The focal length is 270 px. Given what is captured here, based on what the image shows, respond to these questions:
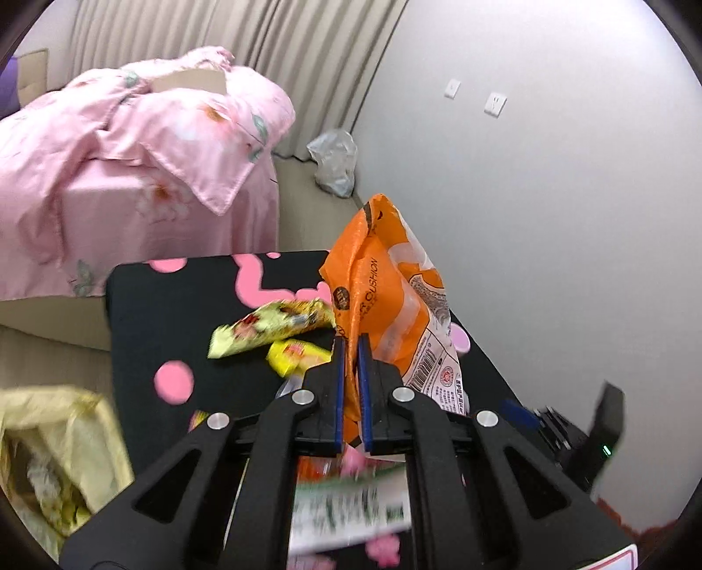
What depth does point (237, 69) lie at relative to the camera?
0.987 meters

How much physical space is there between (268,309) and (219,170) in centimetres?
20.4

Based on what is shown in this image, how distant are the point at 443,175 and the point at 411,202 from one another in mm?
247

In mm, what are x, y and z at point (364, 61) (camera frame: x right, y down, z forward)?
(132, -1715, 1594)

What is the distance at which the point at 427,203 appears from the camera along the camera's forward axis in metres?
1.154

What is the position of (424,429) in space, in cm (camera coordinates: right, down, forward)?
(2.1, 4.1, 6.3)

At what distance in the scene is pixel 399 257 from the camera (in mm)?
167

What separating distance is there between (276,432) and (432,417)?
44 mm

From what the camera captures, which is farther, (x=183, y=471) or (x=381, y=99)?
(x=381, y=99)

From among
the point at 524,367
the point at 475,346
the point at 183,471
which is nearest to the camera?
the point at 183,471

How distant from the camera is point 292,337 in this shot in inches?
12.52

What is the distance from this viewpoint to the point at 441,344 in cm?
16.2

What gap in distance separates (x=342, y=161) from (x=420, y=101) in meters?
0.678

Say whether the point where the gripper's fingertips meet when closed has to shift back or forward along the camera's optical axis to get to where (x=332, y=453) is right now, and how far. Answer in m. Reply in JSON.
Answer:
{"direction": "back", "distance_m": 0.064}

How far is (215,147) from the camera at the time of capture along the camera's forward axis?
312 millimetres

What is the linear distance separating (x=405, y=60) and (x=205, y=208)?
169.2cm

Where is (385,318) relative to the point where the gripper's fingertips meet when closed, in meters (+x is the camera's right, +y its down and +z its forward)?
(0.020, -0.015, 0.007)

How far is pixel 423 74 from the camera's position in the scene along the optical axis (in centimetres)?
112.6

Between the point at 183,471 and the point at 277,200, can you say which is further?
the point at 277,200

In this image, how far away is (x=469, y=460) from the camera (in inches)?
2.41

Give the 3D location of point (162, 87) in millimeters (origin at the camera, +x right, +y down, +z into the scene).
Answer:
(-367, -384, 334)

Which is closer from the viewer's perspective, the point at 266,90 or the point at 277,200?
the point at 277,200

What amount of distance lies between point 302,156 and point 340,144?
518 mm

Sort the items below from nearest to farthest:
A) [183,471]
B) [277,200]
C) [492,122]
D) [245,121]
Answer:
1. [183,471]
2. [245,121]
3. [277,200]
4. [492,122]

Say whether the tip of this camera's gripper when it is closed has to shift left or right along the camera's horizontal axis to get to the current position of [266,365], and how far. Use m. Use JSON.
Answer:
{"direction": "left", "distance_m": 0.089}

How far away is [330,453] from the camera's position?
6.6 centimetres

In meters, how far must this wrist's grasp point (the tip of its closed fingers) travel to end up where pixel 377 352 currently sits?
0.016
